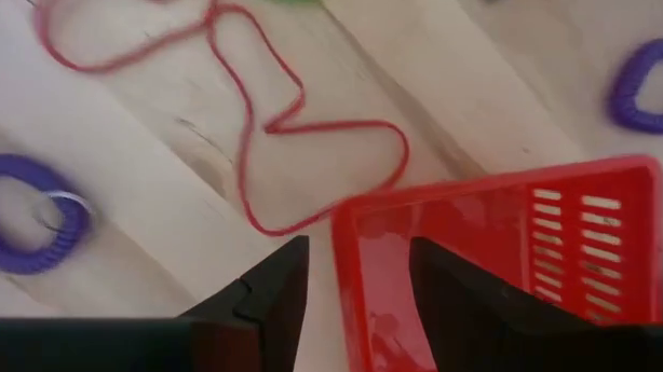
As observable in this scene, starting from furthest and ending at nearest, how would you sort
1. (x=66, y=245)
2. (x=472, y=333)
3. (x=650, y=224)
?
(x=66, y=245)
(x=650, y=224)
(x=472, y=333)

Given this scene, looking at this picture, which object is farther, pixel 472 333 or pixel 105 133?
pixel 105 133

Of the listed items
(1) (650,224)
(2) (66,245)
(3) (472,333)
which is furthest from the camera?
(2) (66,245)

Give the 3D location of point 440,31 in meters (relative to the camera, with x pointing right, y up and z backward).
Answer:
(0.048, 0.069, -0.155)

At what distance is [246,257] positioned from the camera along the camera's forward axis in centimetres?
16.1

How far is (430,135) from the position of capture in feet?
0.529

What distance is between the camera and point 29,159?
0.147 metres

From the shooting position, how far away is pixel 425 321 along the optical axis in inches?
3.74

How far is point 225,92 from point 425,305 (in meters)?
0.116

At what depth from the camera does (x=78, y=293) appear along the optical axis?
157mm

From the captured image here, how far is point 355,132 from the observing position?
0.158 m

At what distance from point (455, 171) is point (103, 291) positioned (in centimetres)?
17.1

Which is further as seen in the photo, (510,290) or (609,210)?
(609,210)

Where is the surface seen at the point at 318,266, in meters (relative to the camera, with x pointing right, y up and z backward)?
(-0.006, -0.038, -0.165)

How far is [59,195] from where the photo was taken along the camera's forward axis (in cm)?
14.4

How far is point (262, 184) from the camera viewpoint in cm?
15.7

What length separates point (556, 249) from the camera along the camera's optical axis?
0.524 ft

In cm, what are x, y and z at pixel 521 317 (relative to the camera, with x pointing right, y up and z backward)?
(3.3, -2.3, -6.0)

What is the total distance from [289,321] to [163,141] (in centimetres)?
10.7

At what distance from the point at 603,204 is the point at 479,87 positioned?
0.261 ft

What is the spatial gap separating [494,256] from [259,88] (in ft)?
0.447

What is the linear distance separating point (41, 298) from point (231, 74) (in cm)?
13.1

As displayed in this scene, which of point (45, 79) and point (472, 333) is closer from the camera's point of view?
point (472, 333)
